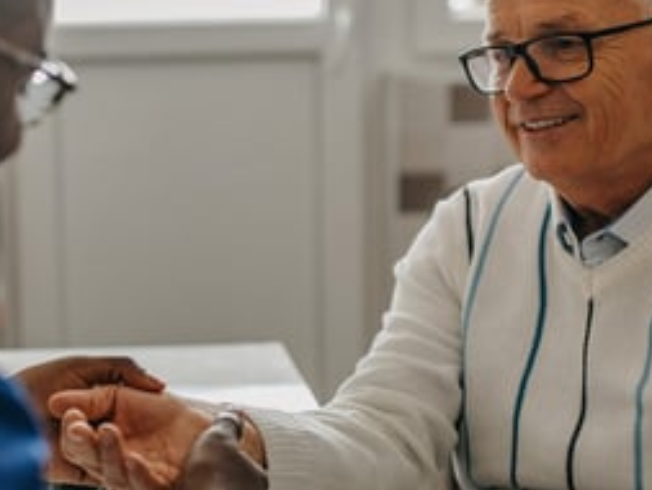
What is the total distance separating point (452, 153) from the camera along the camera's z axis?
3.62m

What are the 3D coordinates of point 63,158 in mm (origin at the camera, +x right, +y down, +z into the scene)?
(-494, -162, 3587)

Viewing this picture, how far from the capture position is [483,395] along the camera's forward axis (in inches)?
71.2

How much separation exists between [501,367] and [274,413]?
8.6 inches

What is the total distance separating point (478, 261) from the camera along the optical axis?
1.88m

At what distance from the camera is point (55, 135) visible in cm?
357

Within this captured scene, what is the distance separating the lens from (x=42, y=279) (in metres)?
3.61

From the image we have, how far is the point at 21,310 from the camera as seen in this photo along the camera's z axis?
11.9ft

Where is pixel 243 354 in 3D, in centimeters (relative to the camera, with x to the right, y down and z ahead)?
(-10, 13, 230)

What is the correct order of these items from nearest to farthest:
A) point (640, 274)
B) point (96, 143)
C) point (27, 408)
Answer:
point (27, 408) → point (640, 274) → point (96, 143)

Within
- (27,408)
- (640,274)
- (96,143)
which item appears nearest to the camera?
(27,408)

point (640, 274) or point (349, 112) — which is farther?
point (349, 112)

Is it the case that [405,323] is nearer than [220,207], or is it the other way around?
[405,323]

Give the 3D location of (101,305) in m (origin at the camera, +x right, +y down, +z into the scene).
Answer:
(-0.43, 0.12, 3.64)

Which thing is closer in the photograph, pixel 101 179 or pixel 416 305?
pixel 416 305

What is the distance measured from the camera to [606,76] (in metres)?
1.74

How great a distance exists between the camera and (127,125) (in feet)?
11.8

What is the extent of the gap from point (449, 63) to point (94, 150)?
0.70 metres

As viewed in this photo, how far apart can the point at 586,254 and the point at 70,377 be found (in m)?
0.49

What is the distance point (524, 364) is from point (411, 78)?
1.89m

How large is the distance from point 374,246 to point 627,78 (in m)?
1.96

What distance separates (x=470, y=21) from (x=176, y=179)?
2.10 feet
